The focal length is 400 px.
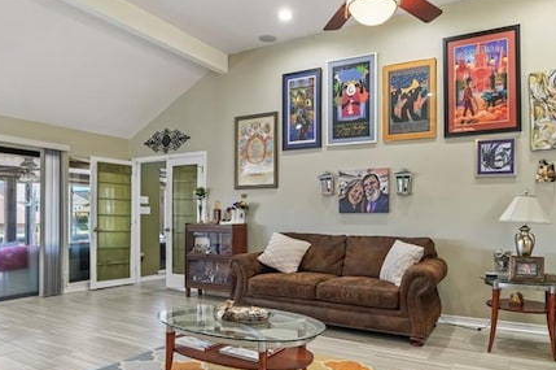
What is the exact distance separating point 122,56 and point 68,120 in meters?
1.49

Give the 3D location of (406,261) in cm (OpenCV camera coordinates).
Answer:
(127, 75, 382)

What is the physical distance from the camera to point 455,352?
3.37 m

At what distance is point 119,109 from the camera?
21.4ft

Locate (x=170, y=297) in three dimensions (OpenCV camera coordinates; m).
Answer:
(-1.50, 1.60, 5.81)

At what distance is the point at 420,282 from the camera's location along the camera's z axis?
3.44m

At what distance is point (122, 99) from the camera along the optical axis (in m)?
6.35

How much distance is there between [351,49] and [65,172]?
4613 millimetres

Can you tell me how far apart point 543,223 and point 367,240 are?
1812 mm

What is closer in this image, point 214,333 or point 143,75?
point 214,333

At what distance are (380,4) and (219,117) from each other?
12.9 ft

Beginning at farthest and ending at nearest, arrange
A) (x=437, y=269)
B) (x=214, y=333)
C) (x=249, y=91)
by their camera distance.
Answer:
(x=249, y=91), (x=437, y=269), (x=214, y=333)

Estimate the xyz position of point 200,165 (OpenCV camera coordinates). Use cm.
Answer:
(-119, -30, 638)

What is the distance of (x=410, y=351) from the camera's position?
3.43m

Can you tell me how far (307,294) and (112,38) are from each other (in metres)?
3.96

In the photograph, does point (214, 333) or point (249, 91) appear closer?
point (214, 333)

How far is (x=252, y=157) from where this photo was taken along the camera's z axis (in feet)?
19.0

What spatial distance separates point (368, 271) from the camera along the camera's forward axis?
170 inches

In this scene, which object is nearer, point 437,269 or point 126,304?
point 437,269

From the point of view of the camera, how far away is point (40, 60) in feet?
16.8

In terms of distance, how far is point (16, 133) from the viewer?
588 cm

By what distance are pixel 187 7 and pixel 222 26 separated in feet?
1.87

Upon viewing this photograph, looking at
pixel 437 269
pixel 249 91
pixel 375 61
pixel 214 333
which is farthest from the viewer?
pixel 249 91
